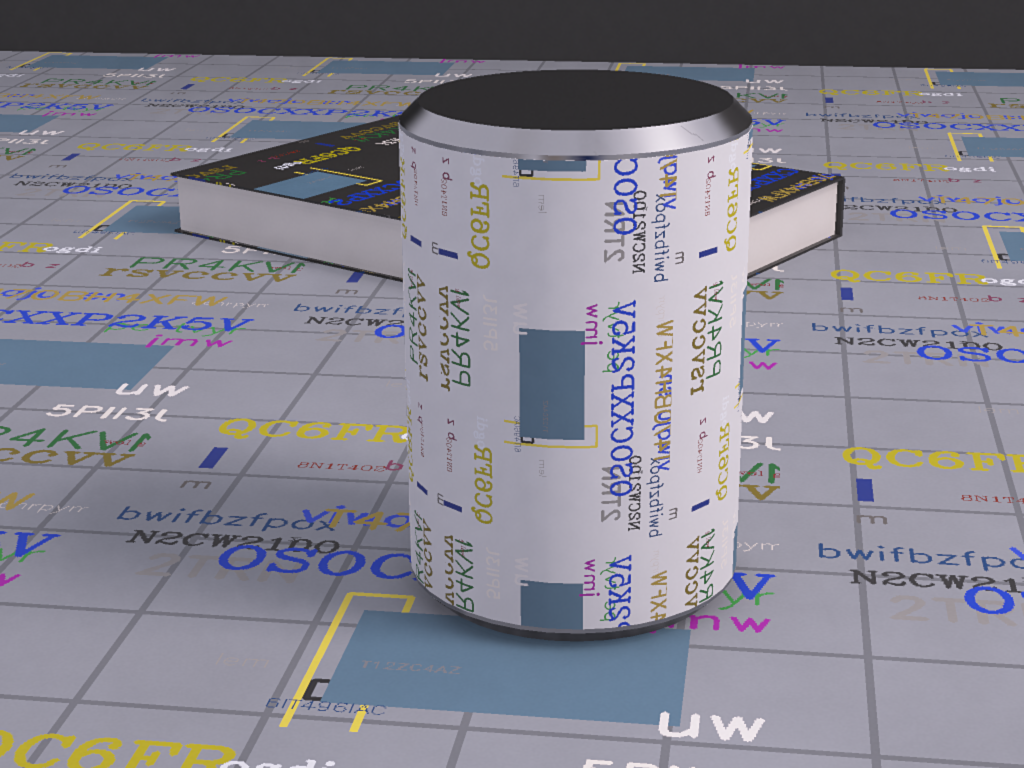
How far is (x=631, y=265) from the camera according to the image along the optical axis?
14.13 inches

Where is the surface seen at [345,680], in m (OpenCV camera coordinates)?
(-0.034, 0.061, 0.375)

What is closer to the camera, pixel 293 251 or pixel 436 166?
pixel 436 166

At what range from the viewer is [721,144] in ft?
1.189

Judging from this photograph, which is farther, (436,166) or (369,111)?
(369,111)

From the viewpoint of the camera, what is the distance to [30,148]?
0.848 m

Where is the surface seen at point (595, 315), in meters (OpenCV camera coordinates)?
(0.016, -0.013, 0.361)

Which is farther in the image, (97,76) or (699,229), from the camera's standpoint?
(97,76)

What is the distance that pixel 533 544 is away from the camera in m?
0.379

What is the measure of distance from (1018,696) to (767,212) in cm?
30.7

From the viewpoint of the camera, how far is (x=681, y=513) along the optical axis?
38.3 cm

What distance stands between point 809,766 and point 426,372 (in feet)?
0.367

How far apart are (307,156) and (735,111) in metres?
0.373

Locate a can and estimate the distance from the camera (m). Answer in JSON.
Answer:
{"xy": [574, 346], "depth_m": 0.363}

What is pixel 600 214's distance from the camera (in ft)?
1.162

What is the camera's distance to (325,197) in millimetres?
661

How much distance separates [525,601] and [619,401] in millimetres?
49

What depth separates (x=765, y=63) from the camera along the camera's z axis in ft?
3.410
